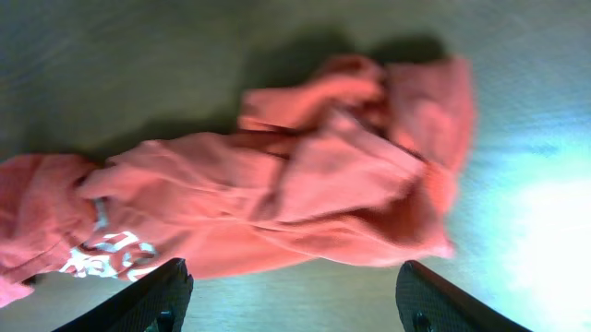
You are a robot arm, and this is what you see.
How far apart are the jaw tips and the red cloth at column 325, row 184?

9.8 centimeters

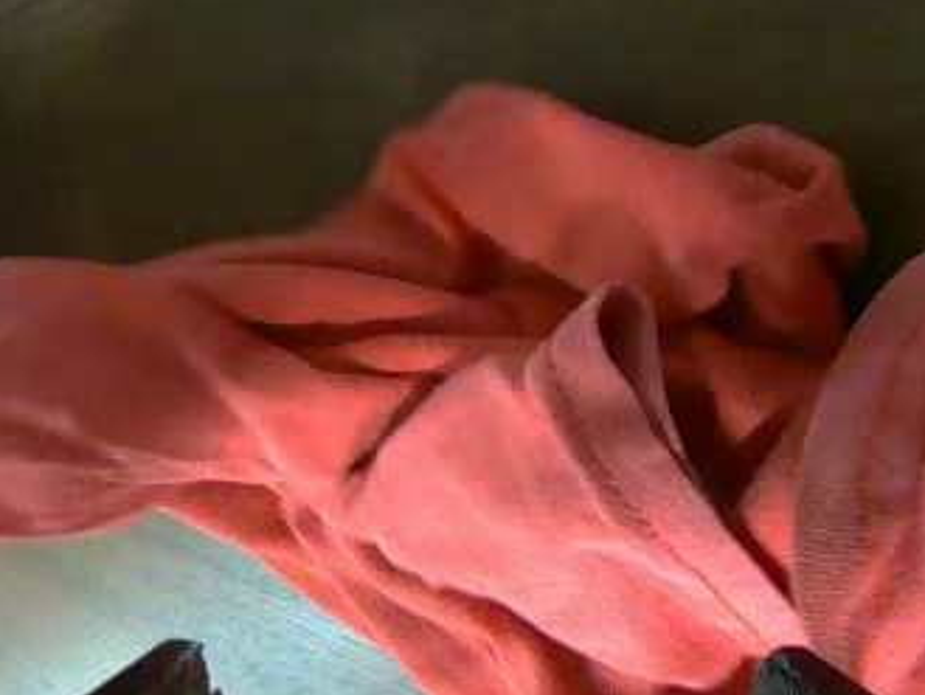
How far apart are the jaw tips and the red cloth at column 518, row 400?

5.7 centimeters

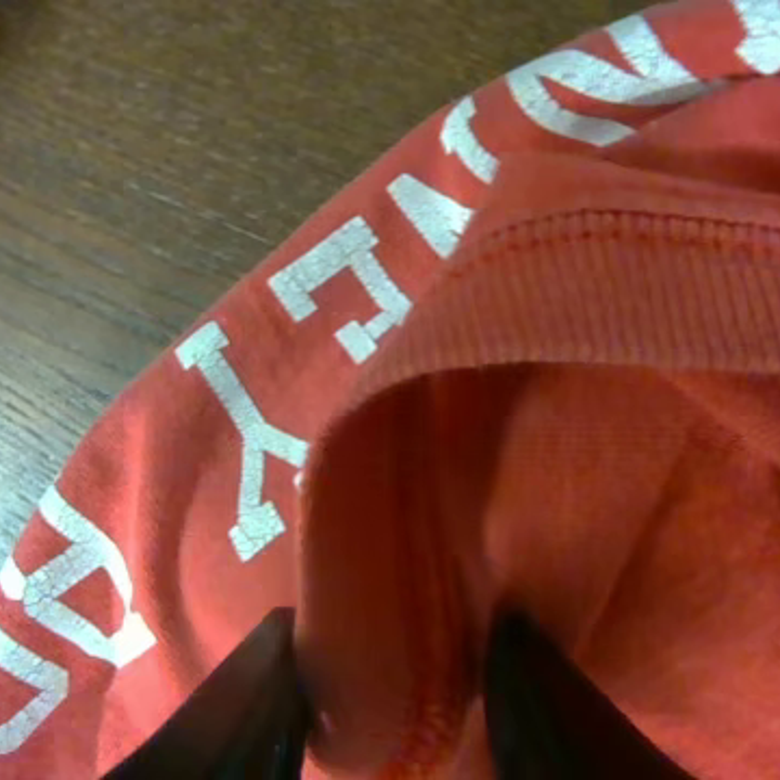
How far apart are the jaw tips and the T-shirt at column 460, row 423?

3.2 centimeters

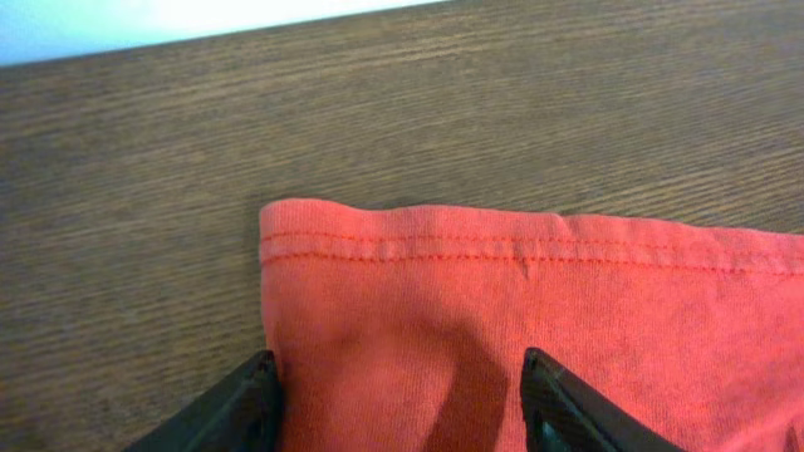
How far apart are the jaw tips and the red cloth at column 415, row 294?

2.1 centimeters

